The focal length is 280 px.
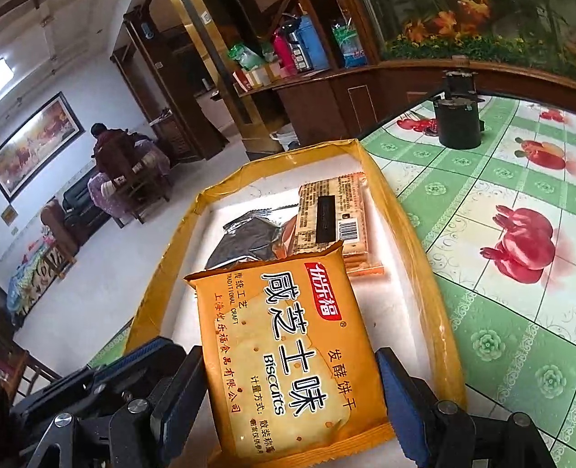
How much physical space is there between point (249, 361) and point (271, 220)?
0.527ft

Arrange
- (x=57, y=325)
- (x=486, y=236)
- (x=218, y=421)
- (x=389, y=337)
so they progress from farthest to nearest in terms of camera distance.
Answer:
(x=57, y=325) → (x=486, y=236) → (x=389, y=337) → (x=218, y=421)

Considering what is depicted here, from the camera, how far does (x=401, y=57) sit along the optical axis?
105.3cm

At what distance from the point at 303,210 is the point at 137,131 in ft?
16.053

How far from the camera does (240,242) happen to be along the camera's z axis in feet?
0.734

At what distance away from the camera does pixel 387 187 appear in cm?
18.4

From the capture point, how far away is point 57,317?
2.159m

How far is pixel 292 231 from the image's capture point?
22.5 cm

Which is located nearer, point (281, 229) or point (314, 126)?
point (281, 229)

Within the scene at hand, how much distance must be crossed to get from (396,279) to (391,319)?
3.0 centimetres

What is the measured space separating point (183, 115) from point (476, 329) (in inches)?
150.95

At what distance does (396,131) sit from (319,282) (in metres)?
0.328

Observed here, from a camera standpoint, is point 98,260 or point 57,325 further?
point 98,260

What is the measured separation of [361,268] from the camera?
183 millimetres

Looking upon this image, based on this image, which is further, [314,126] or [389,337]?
[314,126]

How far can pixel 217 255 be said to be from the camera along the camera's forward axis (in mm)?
222

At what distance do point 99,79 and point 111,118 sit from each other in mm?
798

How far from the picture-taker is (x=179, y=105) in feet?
10.451

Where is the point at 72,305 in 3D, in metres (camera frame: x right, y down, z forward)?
(-2.253, 0.639, 2.180)

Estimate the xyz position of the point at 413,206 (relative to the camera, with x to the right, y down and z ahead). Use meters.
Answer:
(0.112, -0.027, 0.232)

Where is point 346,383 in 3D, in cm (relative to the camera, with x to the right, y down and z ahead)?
(2.2, 5.4, 9.0)

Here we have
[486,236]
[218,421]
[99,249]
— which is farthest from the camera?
[99,249]

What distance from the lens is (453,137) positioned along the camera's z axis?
0.279m
